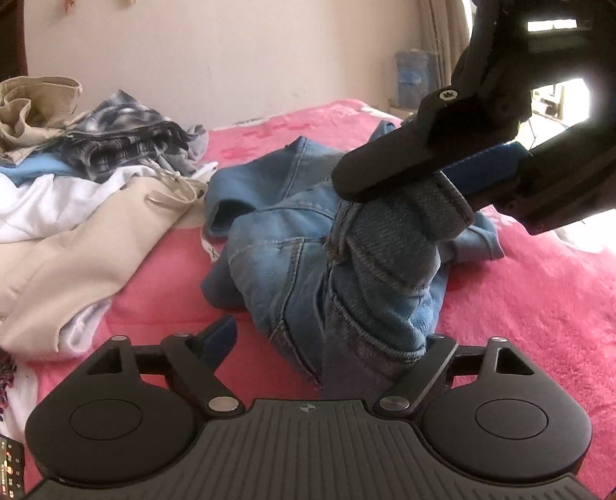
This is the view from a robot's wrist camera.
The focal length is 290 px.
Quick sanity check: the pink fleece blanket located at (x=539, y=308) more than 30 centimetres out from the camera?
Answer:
no
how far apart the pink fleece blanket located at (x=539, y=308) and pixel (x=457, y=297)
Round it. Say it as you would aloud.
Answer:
eight centimetres
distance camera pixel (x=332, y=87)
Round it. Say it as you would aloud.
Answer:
one hundred fifty-four centimetres
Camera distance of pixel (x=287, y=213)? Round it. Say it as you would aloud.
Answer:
twenty-two centimetres
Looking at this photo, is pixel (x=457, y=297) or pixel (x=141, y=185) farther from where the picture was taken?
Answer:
pixel (x=141, y=185)
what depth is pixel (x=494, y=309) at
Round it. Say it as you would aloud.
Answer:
nineteen centimetres
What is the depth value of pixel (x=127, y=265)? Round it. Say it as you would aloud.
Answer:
twenty-six centimetres
